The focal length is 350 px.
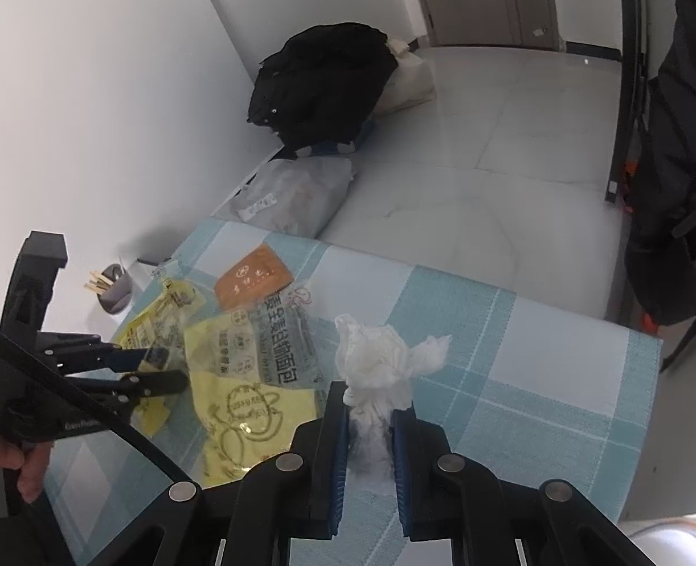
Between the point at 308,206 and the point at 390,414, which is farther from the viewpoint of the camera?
the point at 308,206

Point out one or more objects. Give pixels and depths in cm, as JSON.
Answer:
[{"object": "crumpled white tissue", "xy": [381, 368], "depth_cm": 10.1}]

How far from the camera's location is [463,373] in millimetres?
179

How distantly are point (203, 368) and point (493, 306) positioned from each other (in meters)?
0.183

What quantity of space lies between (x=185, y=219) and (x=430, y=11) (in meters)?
1.966

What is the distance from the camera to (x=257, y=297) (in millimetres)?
265

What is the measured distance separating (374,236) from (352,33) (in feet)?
2.220

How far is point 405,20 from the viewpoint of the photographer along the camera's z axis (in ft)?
5.748

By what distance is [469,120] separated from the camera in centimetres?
113.4

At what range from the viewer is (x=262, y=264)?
0.948 ft

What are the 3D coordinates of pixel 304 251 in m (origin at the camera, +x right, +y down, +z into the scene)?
(-0.035, -0.025, 0.283)

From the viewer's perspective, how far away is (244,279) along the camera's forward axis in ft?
0.929

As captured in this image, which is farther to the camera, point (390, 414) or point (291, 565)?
point (291, 565)

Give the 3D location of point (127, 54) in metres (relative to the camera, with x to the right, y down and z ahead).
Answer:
(-0.630, -0.651, 0.688)

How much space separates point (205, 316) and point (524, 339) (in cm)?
24.2

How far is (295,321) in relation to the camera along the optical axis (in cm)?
21.5

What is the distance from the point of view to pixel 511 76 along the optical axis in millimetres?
1319

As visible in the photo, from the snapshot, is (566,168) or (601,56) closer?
(566,168)
